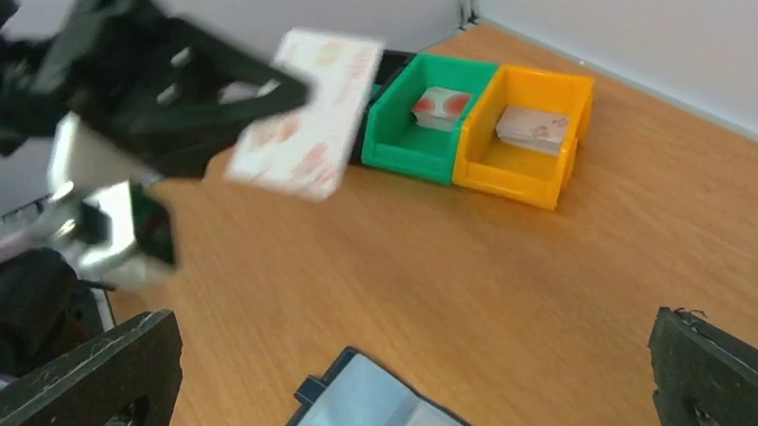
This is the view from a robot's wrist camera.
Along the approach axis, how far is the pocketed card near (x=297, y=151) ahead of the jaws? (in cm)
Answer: 14.5
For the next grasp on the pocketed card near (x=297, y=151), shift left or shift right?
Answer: left
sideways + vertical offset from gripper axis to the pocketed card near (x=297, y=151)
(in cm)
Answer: left 5.5, down 3.0
